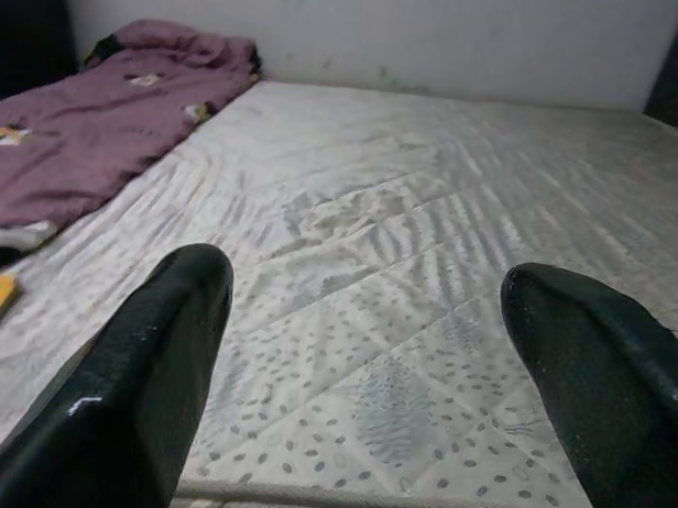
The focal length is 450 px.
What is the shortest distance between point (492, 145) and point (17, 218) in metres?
0.89

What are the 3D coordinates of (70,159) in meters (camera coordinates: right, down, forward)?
(-0.422, -0.148, 0.700)

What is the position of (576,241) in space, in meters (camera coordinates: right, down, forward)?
(0.337, -0.018, 0.629)

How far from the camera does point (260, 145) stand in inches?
34.62

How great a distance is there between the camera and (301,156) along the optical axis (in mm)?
839

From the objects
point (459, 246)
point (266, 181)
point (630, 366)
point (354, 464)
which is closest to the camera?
point (630, 366)

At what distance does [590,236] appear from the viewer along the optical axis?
2.124 ft

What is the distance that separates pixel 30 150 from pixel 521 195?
2.684 feet

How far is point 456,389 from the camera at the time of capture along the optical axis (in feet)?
1.24

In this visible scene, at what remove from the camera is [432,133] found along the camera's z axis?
1031 millimetres

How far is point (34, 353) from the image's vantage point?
38.8 centimetres

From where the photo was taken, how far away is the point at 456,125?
3.644ft

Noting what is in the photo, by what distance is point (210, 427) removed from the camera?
0.34 metres

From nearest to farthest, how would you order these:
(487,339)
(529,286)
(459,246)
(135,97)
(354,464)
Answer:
(529,286) < (354,464) < (487,339) < (459,246) < (135,97)

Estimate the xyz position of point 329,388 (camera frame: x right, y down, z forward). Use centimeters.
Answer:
(-0.8, 11.2, 37.1)

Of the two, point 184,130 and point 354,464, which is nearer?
point 354,464

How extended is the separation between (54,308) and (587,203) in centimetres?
78.4

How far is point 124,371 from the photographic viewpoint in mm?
59

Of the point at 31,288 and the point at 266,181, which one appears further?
the point at 266,181

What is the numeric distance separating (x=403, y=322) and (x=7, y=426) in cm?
33.4

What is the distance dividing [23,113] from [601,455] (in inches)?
42.71

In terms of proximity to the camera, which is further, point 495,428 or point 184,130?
point 184,130

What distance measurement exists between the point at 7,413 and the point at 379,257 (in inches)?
15.11
